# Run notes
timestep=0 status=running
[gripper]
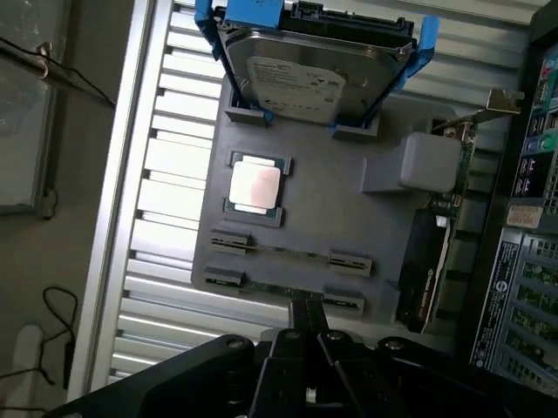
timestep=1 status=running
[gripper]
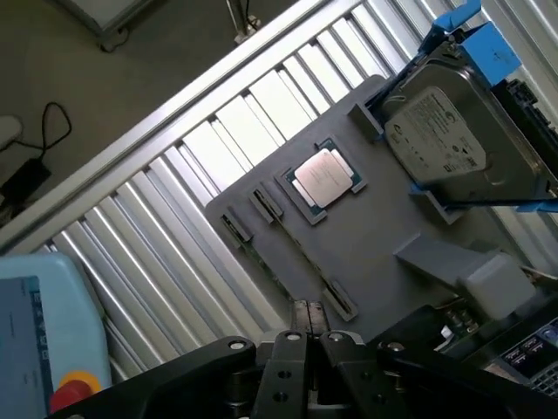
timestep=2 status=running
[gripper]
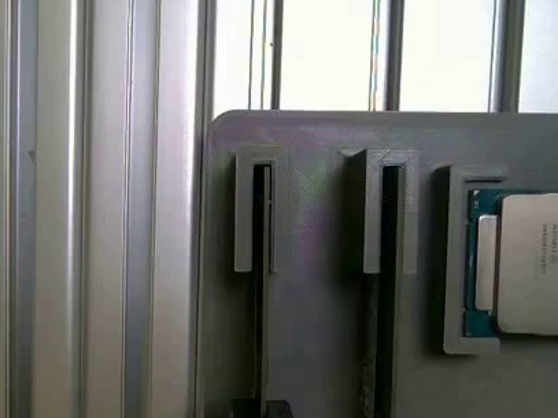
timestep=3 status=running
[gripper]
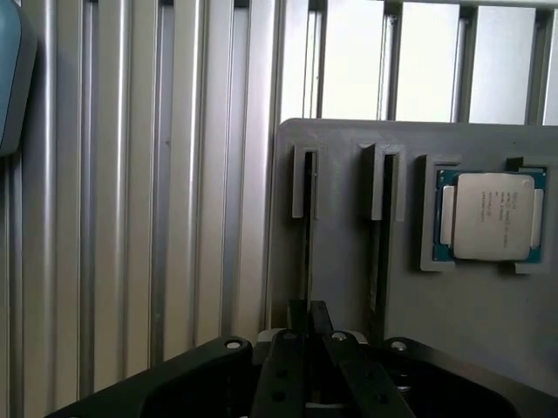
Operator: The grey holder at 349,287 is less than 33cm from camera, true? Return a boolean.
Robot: True
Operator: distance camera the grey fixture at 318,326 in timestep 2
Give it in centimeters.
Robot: 17.4cm
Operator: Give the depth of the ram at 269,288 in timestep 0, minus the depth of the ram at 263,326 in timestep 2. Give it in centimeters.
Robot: 16.0cm
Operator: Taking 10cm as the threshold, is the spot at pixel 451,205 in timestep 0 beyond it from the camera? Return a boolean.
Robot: True
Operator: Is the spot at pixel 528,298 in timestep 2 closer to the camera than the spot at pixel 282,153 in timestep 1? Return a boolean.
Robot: True
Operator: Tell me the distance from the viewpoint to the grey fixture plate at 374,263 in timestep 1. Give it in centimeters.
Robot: 31.8cm
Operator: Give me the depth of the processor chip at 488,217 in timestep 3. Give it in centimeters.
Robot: 16.3cm
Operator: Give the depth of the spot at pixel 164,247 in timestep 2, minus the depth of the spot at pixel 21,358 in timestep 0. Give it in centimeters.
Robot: -104.4cm
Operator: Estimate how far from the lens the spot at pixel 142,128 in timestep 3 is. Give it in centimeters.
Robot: 18.5cm
